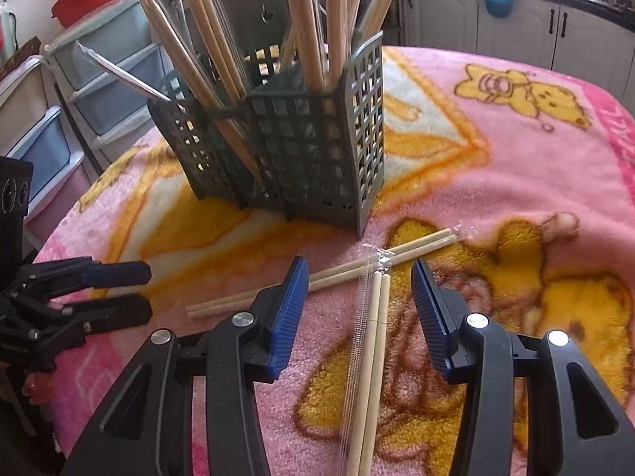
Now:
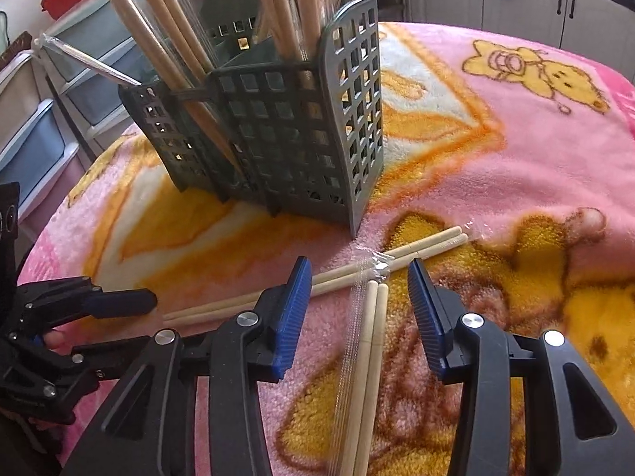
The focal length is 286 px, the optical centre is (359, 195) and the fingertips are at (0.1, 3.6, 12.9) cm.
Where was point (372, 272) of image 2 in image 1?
[377, 265]
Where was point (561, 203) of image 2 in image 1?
[540, 208]
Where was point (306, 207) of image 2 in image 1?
[319, 212]
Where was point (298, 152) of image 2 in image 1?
[315, 165]
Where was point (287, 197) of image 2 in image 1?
[303, 204]
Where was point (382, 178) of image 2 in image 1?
[383, 190]
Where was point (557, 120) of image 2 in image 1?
[540, 137]
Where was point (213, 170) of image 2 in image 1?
[235, 180]
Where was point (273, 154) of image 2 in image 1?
[294, 167]
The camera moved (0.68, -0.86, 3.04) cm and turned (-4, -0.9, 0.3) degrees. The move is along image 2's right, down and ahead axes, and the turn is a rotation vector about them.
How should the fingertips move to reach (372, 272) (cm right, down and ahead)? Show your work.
Match in image 1: (377, 265)
Lens distortion: small
Corrected for the turn = (377, 265) rotated by (4, 0.9, -0.3) degrees = (382, 244)
Disparity in y = 244 − 272 = -28 px
Pixels from centre = 244 − 195 = 49 px
Depth = (focal length × move down − pixels from centre × move ahead) / disparity = (286 × (-0.86) − 49 × 3.04) / (-28) = (-245.96 − 148.96) / (-28) = -394.92 / (-28) = 14.1 cm
Right of the camera = (x − centre x) × depth / focal length = (372 − 359) × 14.1 / 286 = 0.6 cm
Down from the camera = (y − centre y) × depth / focal length = (272 − 195) × 14.1 / 286 = 3.8 cm
Offset = (right, down, depth) − fingertips = (0.6, 3.8, 14.1) − (0.1, 3.6, 12.9) = (0.5, 0.2, 1.2) cm
If I closed now, would that point be between the fingertips? maybe
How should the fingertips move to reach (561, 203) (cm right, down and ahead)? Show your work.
Match in image 1: (540, 208)
Lens distortion: too large to triangulate
Depth ≈ 15.7 cm
Right of the camera ≈ 13.6 cm
Down from the camera ≈ 0.5 cm
Offset = (right, down, depth) − fingertips = (13.6, 0.5, 15.7) − (0.1, 3.6, 12.9) = (13.5, -3.1, 2.8) cm
If I closed now, would that point be between the fingertips? no
